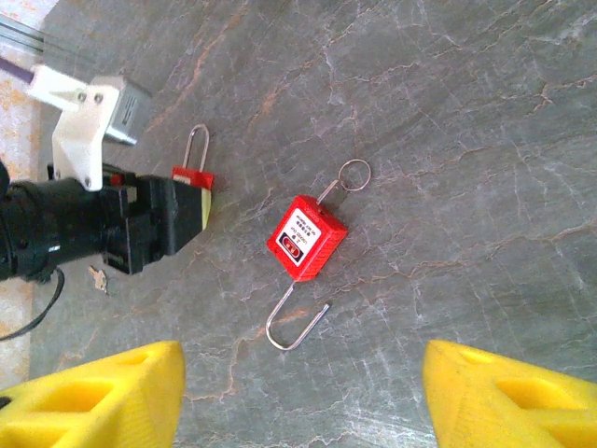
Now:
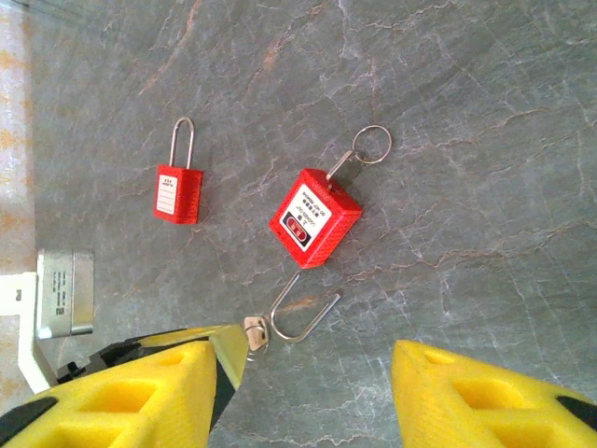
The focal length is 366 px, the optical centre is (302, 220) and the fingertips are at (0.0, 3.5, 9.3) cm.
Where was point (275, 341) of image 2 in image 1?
[271, 350]
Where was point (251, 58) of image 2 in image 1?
[251, 102]
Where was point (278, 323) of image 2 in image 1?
[273, 334]
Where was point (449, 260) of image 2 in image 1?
[420, 271]
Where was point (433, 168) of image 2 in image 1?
[405, 194]
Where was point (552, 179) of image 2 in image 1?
[497, 202]
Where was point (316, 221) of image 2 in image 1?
[308, 240]
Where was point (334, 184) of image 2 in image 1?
[323, 208]
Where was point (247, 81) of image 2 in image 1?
[248, 121]
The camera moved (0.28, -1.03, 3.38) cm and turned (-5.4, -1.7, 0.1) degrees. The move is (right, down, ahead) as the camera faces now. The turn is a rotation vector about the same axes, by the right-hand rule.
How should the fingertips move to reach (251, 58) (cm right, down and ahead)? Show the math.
Match in image 1: (251, 102)
Lens distortion: small
With the camera's turn undone = (251, 102) rotated by (5.4, 1.7, -0.1) degrees = (260, 63)
Shift in x = 260 - 251 = 9 px, too small to triangulate
Depth by eye ≈ 26.5 cm
Right of the camera ≈ -3.7 cm
Down from the camera ≈ -11.9 cm
From the fingertips = (right, down, depth) - fingertips = (-3.7, -11.9, 26.5) - (0.0, 3.5, 9.3) = (-3.7, -15.4, 17.2) cm
Would the fingertips close on that exact spot? no
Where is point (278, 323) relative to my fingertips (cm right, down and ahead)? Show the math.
Match in image 1: (273, 334)
Lens distortion: small
With the camera's turn undone = (273, 334) rotated by (5.4, 1.7, -0.1) degrees = (285, 297)
Shift in y = 297 - 323 = -26 px
Pixels from centre = 297 - 220 = 77 px
Depth = (focal length · move down - pixels from centre · move ahead) / shift = (366 · (-1.03) - 77 · 3.38) / (-26) = (-376.98 - 260.26) / (-26) = -637.24 / (-26) = 24.5 cm
Right of the camera = (x - centre x) · depth / focal length = (278 - 302) · 24.5 / 366 = -1.6 cm
Down from the camera = (y - centre y) · depth / focal length = (323 - 220) · 24.5 / 366 = 6.9 cm
From the fingertips = (right, down, depth) - fingertips = (-1.6, 6.9, 24.5) - (0.0, 3.5, 9.3) = (-1.6, 3.4, 15.2) cm
Would the fingertips close on that exact spot? no
